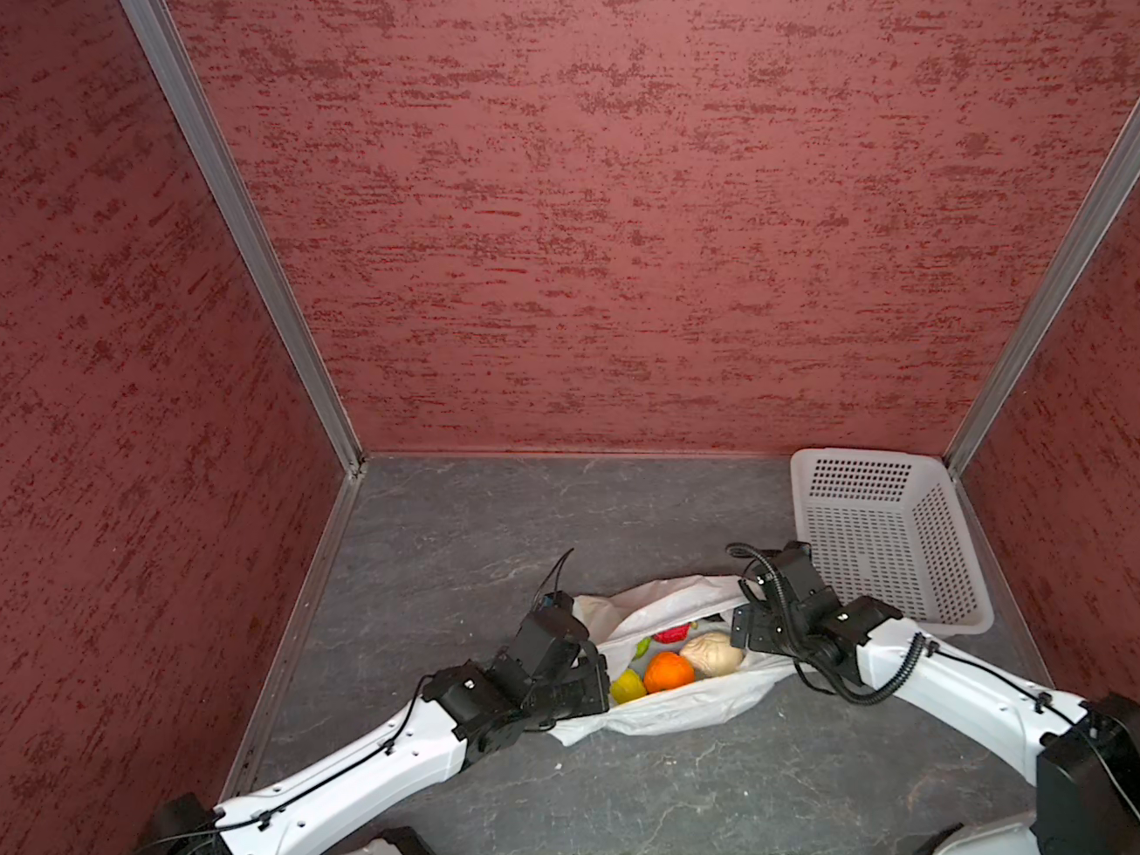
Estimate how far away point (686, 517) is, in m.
1.151
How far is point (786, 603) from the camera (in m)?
0.679
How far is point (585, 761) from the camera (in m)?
0.868
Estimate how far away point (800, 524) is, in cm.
101.1
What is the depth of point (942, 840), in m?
0.663
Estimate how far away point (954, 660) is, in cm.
54.7
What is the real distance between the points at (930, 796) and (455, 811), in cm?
63.1
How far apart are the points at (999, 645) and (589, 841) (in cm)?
69.8
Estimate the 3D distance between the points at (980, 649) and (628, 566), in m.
0.570
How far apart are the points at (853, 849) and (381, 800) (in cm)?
60.2
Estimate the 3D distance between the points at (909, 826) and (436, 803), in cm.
61.8
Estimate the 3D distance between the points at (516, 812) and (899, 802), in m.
0.507
